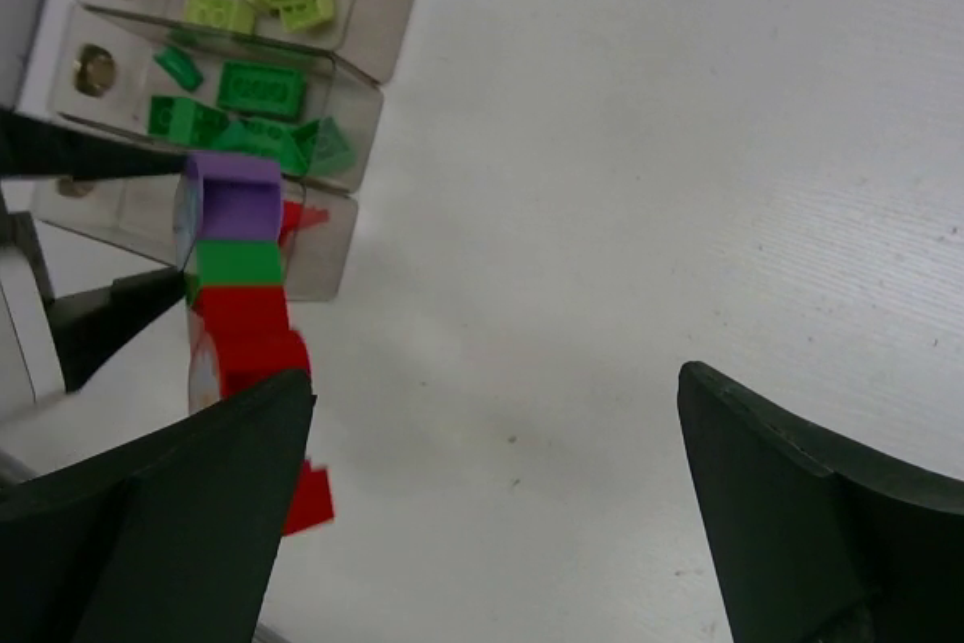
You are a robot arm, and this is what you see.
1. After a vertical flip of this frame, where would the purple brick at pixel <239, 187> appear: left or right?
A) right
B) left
B
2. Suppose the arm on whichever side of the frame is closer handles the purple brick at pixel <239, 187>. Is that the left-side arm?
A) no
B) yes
B
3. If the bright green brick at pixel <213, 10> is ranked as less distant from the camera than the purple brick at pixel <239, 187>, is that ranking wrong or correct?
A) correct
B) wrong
B
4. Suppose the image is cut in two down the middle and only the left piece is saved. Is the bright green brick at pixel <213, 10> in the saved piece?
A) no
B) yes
B
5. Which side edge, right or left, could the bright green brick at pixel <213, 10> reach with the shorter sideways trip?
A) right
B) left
B
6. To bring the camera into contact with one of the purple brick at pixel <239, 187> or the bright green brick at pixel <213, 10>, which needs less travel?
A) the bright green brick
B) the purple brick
B
